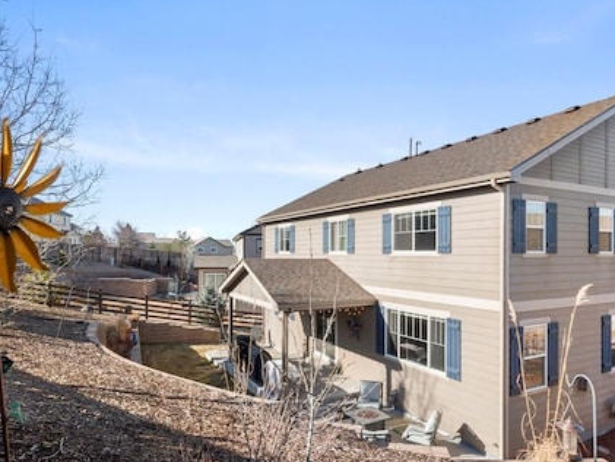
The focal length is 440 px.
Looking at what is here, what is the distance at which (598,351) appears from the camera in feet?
34.7

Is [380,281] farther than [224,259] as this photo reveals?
No

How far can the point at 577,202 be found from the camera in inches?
409

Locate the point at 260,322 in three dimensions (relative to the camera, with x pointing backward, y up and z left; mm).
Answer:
(-21407, -4561, 2316)

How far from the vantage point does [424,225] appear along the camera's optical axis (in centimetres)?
1111

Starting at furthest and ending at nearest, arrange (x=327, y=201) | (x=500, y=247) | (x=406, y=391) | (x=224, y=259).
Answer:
(x=224, y=259), (x=327, y=201), (x=406, y=391), (x=500, y=247)

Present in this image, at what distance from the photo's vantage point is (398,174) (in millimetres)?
14070

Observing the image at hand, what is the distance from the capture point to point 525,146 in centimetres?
1014

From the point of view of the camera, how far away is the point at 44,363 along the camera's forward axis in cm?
831

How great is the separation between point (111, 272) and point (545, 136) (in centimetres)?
3060

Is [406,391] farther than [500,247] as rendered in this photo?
Yes

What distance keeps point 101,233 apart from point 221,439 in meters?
56.8

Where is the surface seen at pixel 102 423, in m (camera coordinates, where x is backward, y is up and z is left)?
(-5.49, -2.49, 2.64)

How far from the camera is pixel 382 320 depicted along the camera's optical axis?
12.3 meters

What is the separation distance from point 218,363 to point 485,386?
8665 millimetres

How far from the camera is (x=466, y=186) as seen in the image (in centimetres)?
963

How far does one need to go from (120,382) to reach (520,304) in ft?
26.5

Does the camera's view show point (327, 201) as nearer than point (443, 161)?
No

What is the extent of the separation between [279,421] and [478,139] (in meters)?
11.9

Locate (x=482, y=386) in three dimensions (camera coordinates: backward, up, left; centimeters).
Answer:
(-922, -333, -373)

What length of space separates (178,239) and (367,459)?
54419 millimetres

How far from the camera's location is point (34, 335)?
437 inches

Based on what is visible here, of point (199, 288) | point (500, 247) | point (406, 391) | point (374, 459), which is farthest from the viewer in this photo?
point (199, 288)
